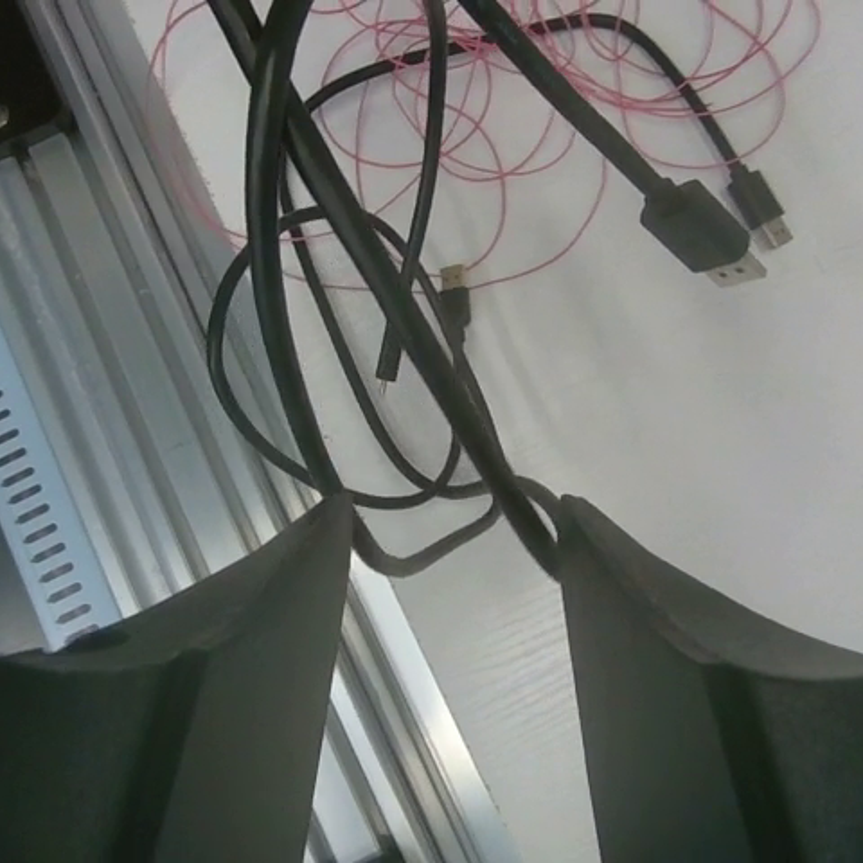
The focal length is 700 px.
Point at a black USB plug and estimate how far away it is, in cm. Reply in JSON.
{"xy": [691, 223], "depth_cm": 20.8}
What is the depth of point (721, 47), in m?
0.372
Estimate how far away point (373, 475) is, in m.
0.353
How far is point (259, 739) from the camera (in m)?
0.086
